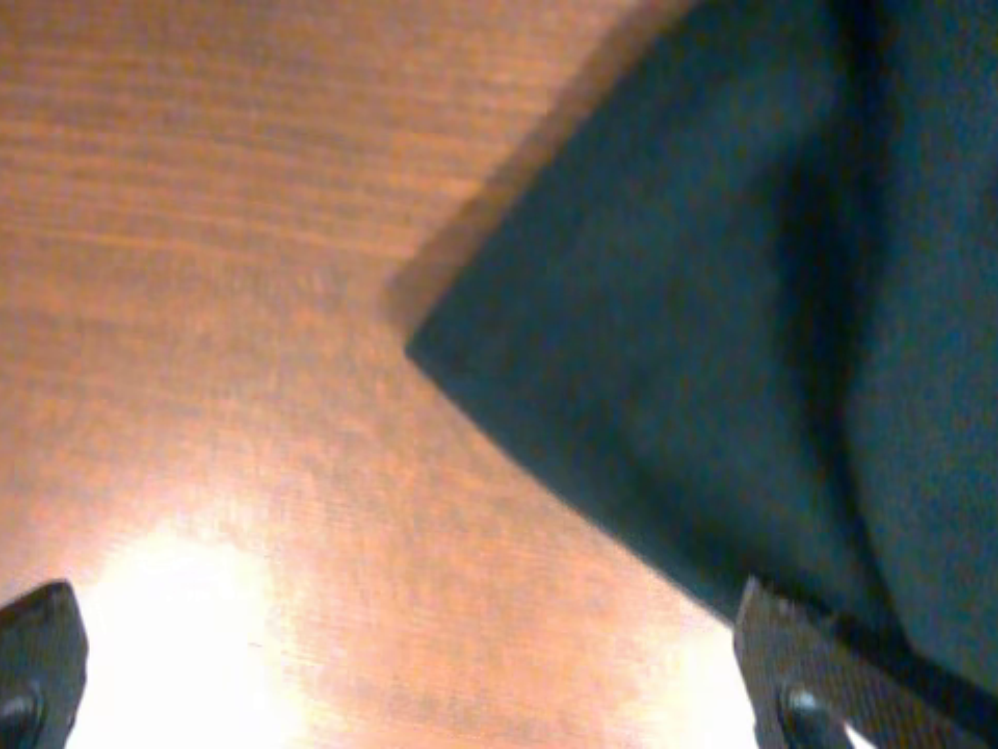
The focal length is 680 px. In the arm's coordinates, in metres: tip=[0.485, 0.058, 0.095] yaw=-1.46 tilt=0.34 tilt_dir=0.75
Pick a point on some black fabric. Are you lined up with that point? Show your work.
Black fabric: at (749, 333)
Where the gripper would land: (485, 431)
Error right in the image ~ 0.067 m
Error up in the image ~ 0.031 m
Image right, in the arm's axes = (cos(yaw), sin(yaw)) = (cos(-1.46), sin(-1.46)) = (0.111, -0.994)
Image up, in the arm's axes = (-sin(yaw), cos(yaw)) = (0.994, 0.111)
Move = error right * image right + error up * image up = 0.067 * (0.111, -0.994) + 0.031 * (0.994, 0.111) = (0.038, -0.063) m
New position = tip + move = (0.485, 0.058) + (0.038, -0.063) = (0.523, -0.005) m
Length of the move = sqrt(0.038**2 + (-0.063)**2) = 0.074 m
Lined up (within 0.02 m)? 0.074 >= 0.02, so no
